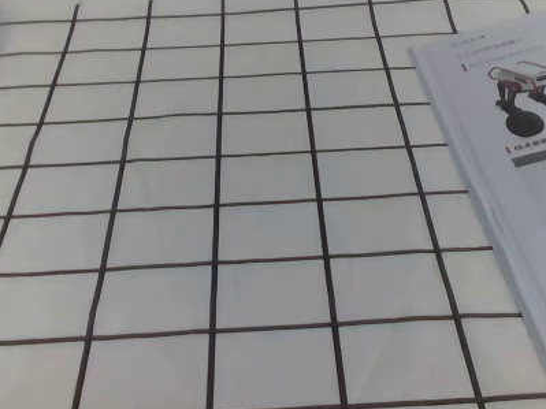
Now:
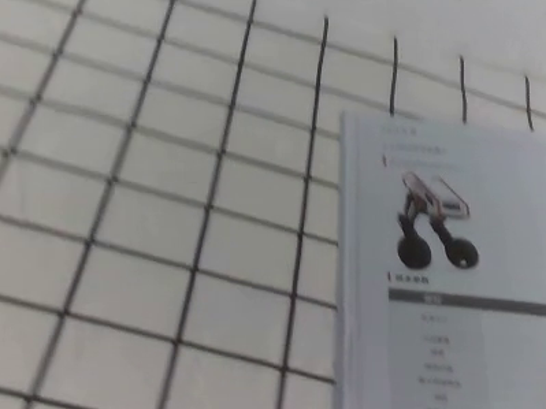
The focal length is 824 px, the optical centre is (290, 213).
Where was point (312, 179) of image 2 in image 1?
[401, 104]
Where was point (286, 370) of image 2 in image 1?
[439, 250]
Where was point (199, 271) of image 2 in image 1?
[323, 200]
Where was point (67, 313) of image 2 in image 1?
[218, 262]
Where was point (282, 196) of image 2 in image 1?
[378, 123]
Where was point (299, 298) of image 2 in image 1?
[427, 194]
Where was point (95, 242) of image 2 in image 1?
[221, 205]
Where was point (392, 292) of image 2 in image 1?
[516, 160]
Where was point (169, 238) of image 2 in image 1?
[286, 184]
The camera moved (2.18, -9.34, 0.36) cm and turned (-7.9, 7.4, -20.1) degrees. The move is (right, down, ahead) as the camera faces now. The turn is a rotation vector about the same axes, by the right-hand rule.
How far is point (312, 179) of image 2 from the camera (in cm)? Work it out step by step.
Match in image 1: (401, 104)
Lens distortion: small
Without the rotation = (401, 104) rotated by (7.9, -7.4, 20.1) degrees = (348, 17)
Disparity in y = 17 - 179 = -162 px
Pixels from centre = 17 - 213 = -196 px
Depth = (focal length · move down - pixels from centre · move ahead) / disparity = (824 · (-9.34) - (-196) · 0.36) / (-162) = (-7696.16 - (-70.56)) / (-162) = -7625.6 / (-162) = 47.1 cm
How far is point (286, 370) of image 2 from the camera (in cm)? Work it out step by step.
Match in image 1: (439, 250)
Lens distortion: small
Without the rotation = (439, 250) rotated by (7.9, -7.4, 20.1) degrees = (331, 169)
Disparity in y = 169 - 370 = -201 px
Pixels from centre = 169 - 213 = -44 px
Depth = (focal length · move down - pixels from centre · move ahead) / disparity = (824 · (-9.34) - (-44) · 0.36) / (-201) = (-7696.16 - (-15.84)) / (-201) = -7680.32 / (-201) = 38.2 cm
